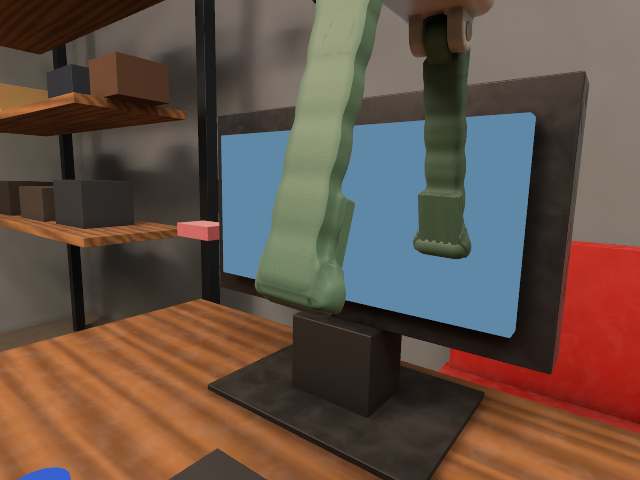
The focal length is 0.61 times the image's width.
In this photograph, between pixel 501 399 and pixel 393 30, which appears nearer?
pixel 501 399

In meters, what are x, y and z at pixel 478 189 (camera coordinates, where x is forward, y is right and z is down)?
(0.442, 0.175, -0.056)

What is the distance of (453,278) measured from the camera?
1.542 ft

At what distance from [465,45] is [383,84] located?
1.437 metres

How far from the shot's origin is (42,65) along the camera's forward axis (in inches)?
111.48

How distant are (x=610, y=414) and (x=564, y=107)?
104.1 cm

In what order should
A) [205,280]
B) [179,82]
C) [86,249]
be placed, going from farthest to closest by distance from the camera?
[86,249], [179,82], [205,280]

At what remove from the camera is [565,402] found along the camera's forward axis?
1.132 m

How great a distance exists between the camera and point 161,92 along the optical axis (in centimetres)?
150.2

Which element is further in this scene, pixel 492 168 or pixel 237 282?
pixel 237 282

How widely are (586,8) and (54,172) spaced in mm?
3276

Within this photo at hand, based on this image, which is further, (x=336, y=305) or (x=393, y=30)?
(x=393, y=30)

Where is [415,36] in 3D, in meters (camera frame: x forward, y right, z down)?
(0.206, 0.049, -0.105)

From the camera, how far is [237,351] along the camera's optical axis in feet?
2.594

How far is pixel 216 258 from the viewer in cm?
188.1

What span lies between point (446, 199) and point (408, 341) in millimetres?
1450

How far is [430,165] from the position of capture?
0.771ft

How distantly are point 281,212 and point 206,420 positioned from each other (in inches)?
20.58

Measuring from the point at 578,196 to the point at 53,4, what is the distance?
2226 millimetres

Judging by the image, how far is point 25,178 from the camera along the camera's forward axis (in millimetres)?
2821

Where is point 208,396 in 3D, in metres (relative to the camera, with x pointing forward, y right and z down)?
(0.626, -0.174, 0.244)

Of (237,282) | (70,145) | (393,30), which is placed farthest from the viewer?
(70,145)

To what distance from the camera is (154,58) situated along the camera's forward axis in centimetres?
240.6
